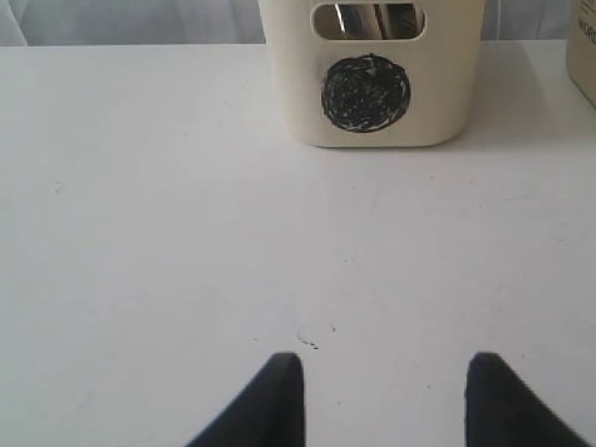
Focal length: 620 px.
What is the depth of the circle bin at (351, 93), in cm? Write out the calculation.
True size ≈ 15.6 cm
Edge pixels: (269, 52), (477, 52)
Apparent size = 477 - 269 = 208 px
Distance = focal length * true size / apparent size = 620 * 15.6 / 208 = 46.5 cm
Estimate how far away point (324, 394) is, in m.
0.305
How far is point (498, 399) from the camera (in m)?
0.097
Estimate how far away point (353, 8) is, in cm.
44.0
